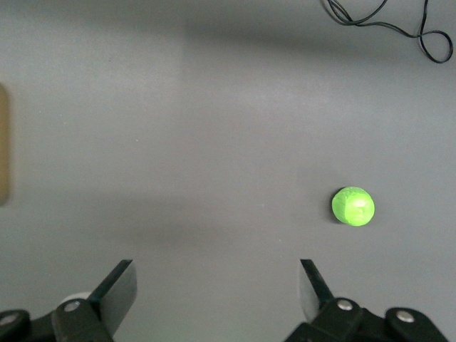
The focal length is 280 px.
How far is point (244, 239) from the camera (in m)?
0.590
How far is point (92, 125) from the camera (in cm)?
56.0
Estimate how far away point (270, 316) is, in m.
0.617
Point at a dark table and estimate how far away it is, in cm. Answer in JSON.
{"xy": [177, 142], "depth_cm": 56.1}
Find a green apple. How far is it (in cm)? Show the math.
Location: (352, 206)
Edge pixels: (353, 187), (353, 226)
Apparent size = 226 - 187 = 39 px
Physical size: about 7.6 cm
Depth = focal length * physical size / apparent size = 280 * 7.6 / 39 = 54.6 cm
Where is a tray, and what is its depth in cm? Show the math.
Location: (3, 142)
Edge pixels: (5, 88), (5, 201)
Apparent size = 201 - 88 = 113 px
Physical size: about 23.7 cm
Depth = focal length * physical size / apparent size = 280 * 23.7 / 113 = 58.7 cm
